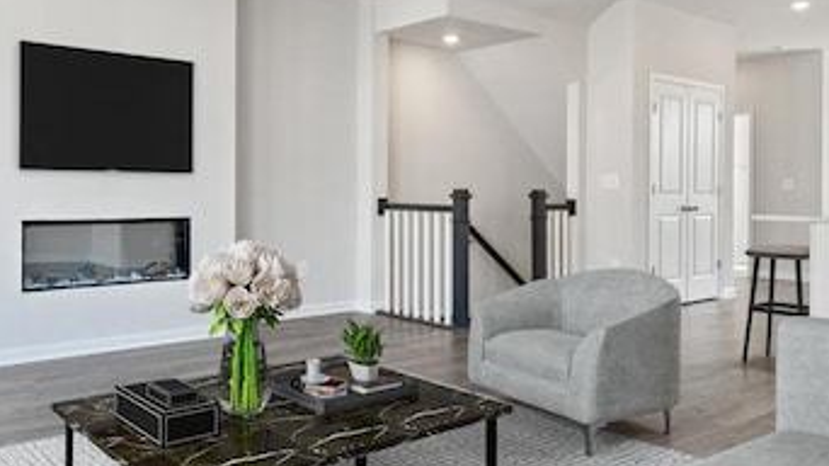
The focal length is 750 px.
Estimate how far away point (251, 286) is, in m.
2.375
